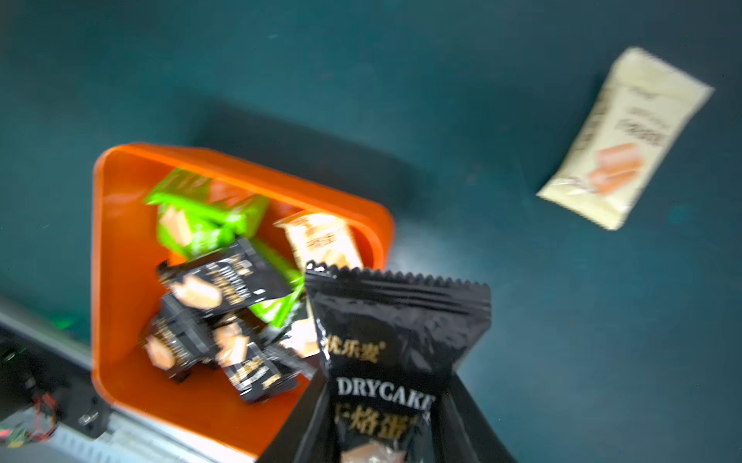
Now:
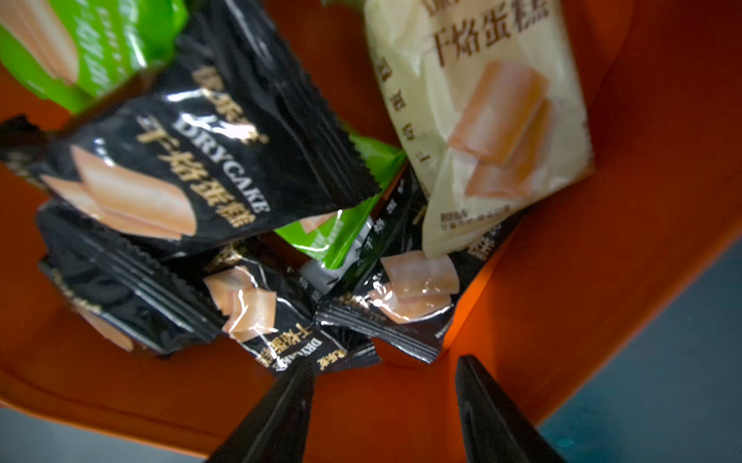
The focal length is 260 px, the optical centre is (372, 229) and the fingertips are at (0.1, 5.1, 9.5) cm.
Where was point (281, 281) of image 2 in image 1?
[250, 333]
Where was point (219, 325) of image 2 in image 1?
[215, 353]
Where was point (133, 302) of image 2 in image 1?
[183, 337]
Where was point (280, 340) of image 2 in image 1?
[246, 367]
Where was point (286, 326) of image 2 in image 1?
[250, 358]
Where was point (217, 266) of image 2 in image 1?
[222, 323]
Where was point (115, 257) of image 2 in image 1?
[184, 315]
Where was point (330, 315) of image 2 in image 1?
[273, 353]
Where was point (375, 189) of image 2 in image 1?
[293, 289]
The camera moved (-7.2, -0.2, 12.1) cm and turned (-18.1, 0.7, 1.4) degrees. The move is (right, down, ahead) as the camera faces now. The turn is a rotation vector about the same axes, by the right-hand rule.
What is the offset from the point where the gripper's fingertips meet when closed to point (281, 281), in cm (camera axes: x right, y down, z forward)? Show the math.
In image 1: (250, 333)
Lens distortion: small, but non-square pixels can throw off triangulation
Depth ≈ 10.2 cm
Right of the camera = (x − centre x) × depth ÷ focal length = (281 − 372) × 10.2 ÷ 260 = -3.6 cm
Down from the camera = (y − centre y) × depth ÷ focal length = (281 − 229) × 10.2 ÷ 260 = 2.0 cm
Offset = (right, down, depth) − fingertips = (-3.6, 2.0, 10.2) − (0.1, 5.1, 9.5) = (-3.7, -3.1, 0.7) cm
Between the fingers? no
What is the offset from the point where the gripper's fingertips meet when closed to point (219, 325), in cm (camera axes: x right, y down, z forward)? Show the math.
In image 1: (215, 353)
Lens distortion: small, but non-square pixels can throw off triangulation
Depth ≈ 9.5 cm
Right of the camera ≈ -5.6 cm
Down from the camera ≈ 3.3 cm
Offset = (right, down, depth) − fingertips = (-5.6, 3.3, 9.5) − (0.1, 5.1, 9.5) = (-5.7, -1.8, 0.0) cm
Between the fingers? no
